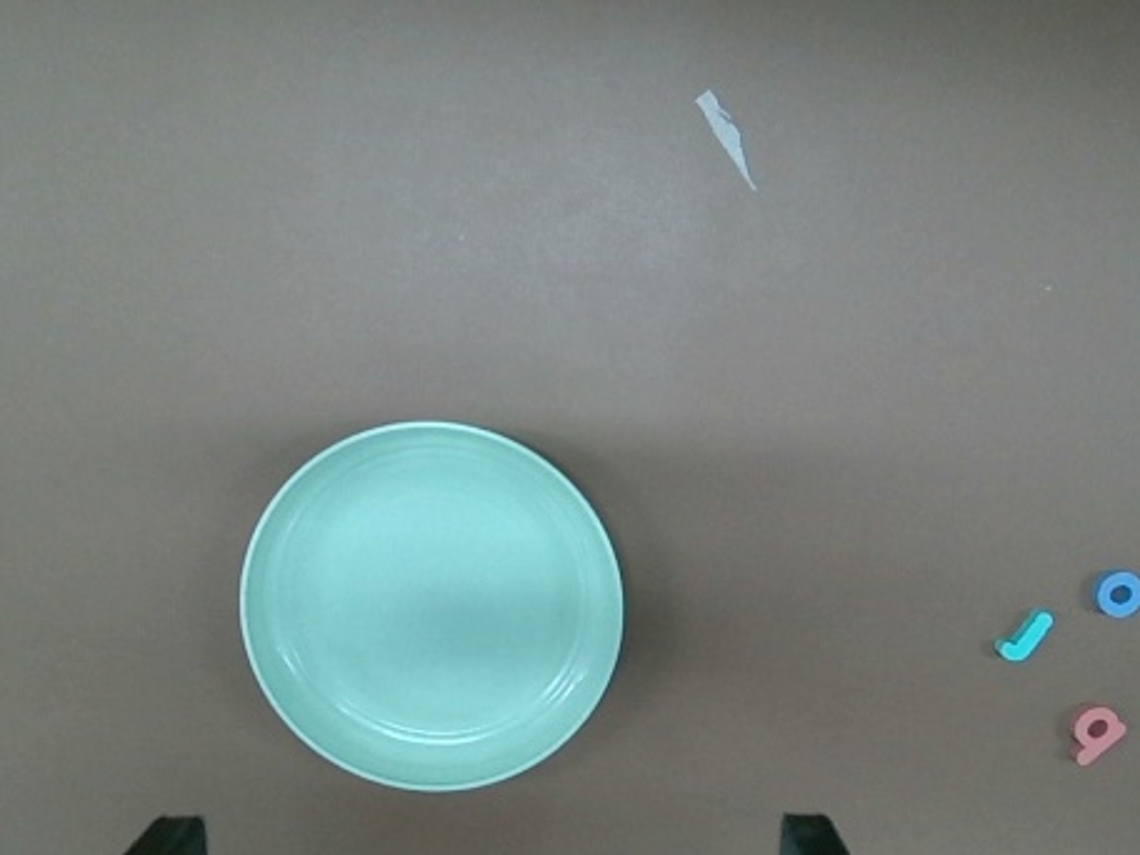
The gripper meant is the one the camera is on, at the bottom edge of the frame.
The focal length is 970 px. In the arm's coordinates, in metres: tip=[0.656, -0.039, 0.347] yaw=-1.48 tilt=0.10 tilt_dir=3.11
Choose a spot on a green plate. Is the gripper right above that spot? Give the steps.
Green plate: pixel (431, 586)
Going straight down, the gripper lands at: (545, 472)
Error right in the image ≈ -0.063 m
Error up in the image ≈ -0.064 m
Image right, in the arm's axes = (cos(yaw), sin(yaw)) = (cos(-1.48), sin(-1.48)) = (0.091, -0.996)
Image up, in the arm's axes = (-sin(yaw), cos(yaw)) = (0.996, 0.091)
Move = error right × image right + error up × image up = -0.063 × (0.091, -0.996) + (-0.064) × (0.996, 0.091) = (-0.069, 0.057) m
Target = tip + move = (0.656, -0.039) + (-0.069, 0.057) = (0.587, 0.018) m
Length of the move = √((-0.069)² + 0.057²) = 0.089 m
Lined up (within 0.02 m)? 0.089 ≥ 0.02, so no
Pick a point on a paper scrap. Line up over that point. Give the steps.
Paper scrap: pixel (708, 103)
Going straight down, the gripper lands at: (545, 472)
Error right in the image ≈ 0.086 m
Error up in the image ≈ 0.181 m
Image right, in the arm's axes = (cos(yaw), sin(yaw)) = (cos(-1.48), sin(-1.48)) = (0.091, -0.996)
Image up, in the arm's axes = (-sin(yaw), cos(yaw)) = (0.996, 0.091)
Move = error right × image right + error up × image up = 0.086 × (0.091, -0.996) + 0.181 × (0.996, 0.091) = (0.188, -0.069) m
Target = tip + move = (0.656, -0.039) + (0.188, -0.069) = (0.844, -0.108) m
Length of the move = √(0.188² + (-0.069)²) = 0.200 m
Lined up already (within 0.02 m)? 0.200 ≥ 0.02, so no
